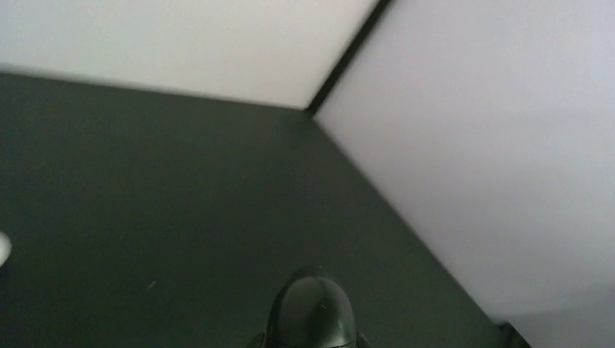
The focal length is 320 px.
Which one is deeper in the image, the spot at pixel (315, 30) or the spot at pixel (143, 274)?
The spot at pixel (315, 30).

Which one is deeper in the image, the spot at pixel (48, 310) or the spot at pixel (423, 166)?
The spot at pixel (423, 166).

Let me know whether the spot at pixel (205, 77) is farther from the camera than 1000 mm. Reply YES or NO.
NO.

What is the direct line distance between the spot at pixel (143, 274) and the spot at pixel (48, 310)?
Around 83 mm.

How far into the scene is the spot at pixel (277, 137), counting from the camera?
Around 723 mm.

